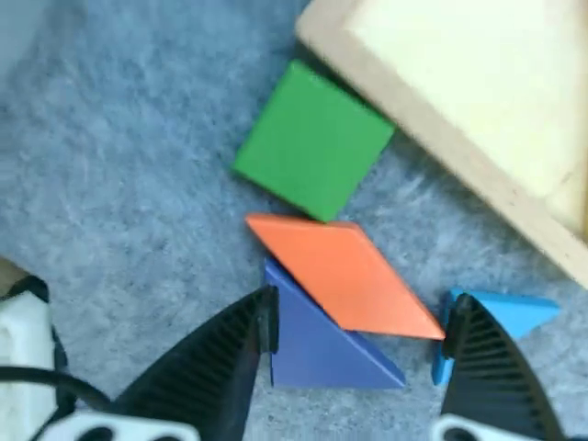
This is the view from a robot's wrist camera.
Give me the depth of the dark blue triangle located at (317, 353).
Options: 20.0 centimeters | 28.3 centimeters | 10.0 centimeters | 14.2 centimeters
14.2 centimeters
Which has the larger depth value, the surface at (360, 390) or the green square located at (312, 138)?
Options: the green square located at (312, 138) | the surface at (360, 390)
the surface at (360, 390)
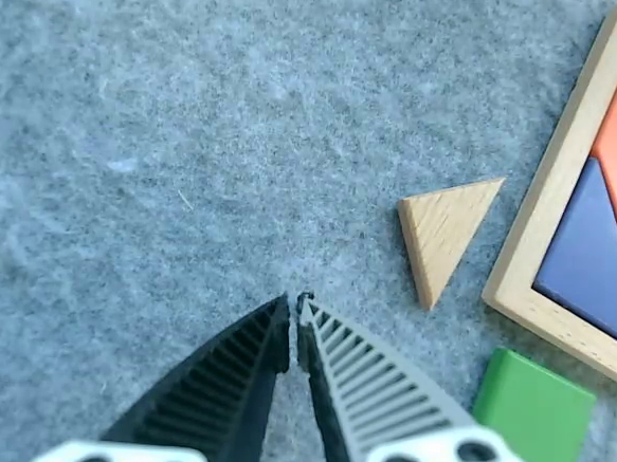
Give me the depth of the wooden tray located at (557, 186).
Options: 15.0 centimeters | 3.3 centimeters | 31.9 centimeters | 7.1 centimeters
15.0 centimeters
